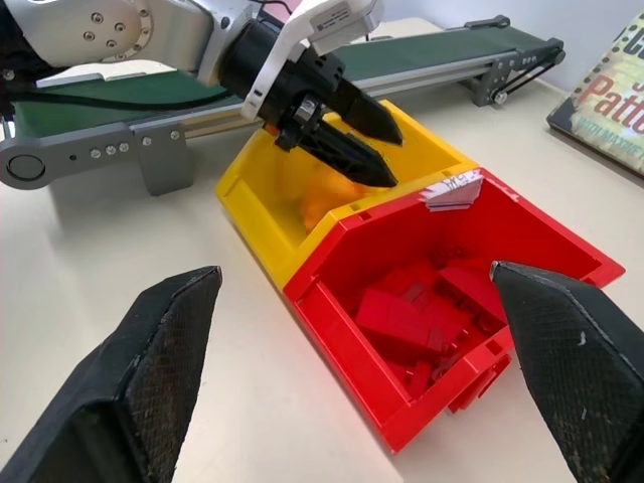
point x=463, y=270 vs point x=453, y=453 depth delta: 8.2 cm
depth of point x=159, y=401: 6.6 cm
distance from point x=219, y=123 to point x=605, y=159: 47.1 cm
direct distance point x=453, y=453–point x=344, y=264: 12.7 cm
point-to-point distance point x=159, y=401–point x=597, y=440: 7.3 cm
